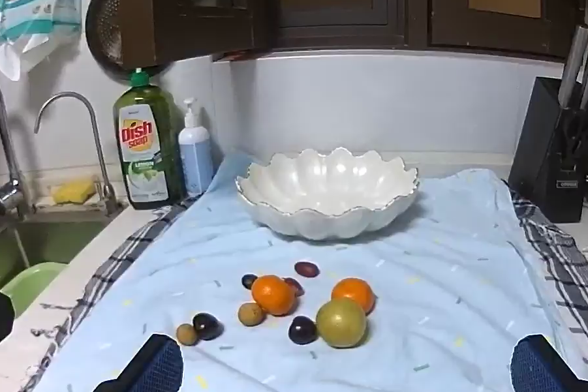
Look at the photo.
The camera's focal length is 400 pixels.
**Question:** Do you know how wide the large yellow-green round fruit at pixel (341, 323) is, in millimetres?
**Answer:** 48 millimetres

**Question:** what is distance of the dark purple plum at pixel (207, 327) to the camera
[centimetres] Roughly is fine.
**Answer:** 39 centimetres

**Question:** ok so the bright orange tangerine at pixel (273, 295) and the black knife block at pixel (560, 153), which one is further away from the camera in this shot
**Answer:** the black knife block

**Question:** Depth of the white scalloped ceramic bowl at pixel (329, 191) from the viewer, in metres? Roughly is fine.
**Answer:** 0.72 metres

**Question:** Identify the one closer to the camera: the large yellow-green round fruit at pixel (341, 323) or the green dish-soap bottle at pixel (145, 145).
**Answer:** the large yellow-green round fruit

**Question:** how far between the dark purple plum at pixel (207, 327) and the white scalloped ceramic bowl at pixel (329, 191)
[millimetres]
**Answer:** 390 millimetres

